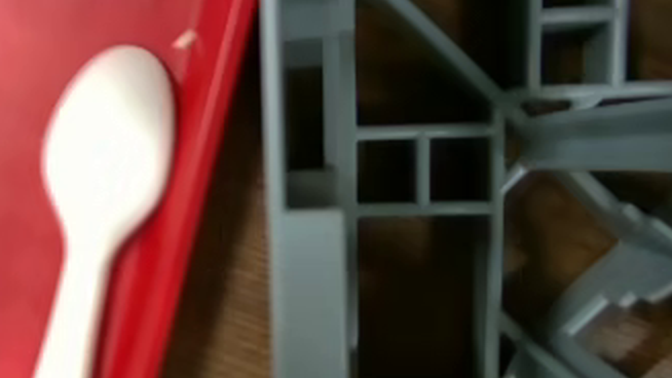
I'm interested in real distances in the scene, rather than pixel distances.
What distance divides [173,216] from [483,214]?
8.0 centimetres

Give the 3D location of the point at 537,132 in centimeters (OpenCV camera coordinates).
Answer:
(4.8, -1.3, 17.7)

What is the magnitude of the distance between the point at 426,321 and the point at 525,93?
6.4cm

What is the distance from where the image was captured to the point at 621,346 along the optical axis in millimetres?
185

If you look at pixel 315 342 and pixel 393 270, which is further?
pixel 393 270

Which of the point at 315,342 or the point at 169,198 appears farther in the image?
the point at 169,198

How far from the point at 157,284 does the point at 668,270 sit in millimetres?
127

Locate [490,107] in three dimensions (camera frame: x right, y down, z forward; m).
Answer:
(0.038, -0.020, 0.180)

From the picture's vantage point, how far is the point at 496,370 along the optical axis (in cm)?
18.0

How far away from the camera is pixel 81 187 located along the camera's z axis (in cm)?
17.0

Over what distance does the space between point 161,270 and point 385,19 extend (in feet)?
0.288

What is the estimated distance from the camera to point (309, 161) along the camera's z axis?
0.586ft

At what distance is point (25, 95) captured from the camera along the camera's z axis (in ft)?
0.574

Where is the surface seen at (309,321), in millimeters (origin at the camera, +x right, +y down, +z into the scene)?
(-3, 16, 81)

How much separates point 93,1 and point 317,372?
0.441 ft

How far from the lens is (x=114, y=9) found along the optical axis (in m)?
0.175

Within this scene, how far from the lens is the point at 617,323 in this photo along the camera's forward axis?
7.28 inches

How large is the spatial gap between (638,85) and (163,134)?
0.382 feet

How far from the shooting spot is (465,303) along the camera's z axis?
0.186m

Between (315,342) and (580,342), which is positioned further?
(580,342)

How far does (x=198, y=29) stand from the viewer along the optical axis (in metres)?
0.176
